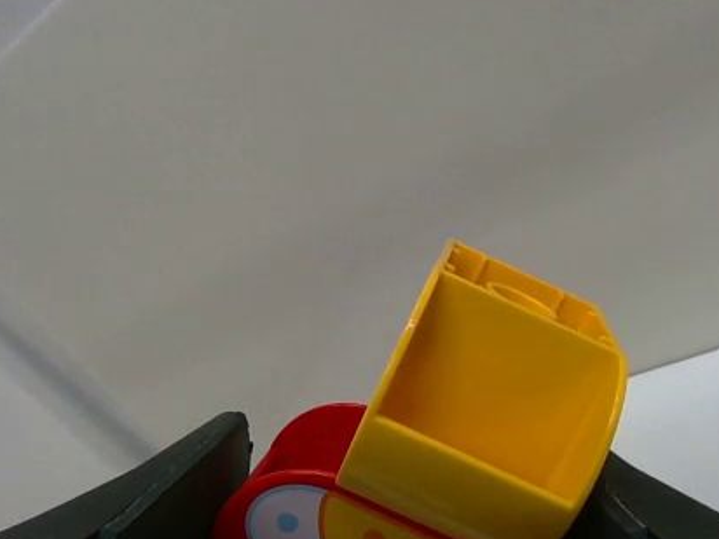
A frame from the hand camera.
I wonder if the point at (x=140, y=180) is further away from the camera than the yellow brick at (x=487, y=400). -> Yep.
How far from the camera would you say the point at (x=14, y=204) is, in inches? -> Roughly 27.2 in.
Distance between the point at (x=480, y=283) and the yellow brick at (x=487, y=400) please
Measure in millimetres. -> 24 mm
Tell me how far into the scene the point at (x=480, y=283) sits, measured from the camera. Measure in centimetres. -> Roughly 11.4 cm.
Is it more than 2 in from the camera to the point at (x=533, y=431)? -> Yep.
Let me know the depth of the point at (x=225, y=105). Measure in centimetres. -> I'd estimate 57.7 cm.
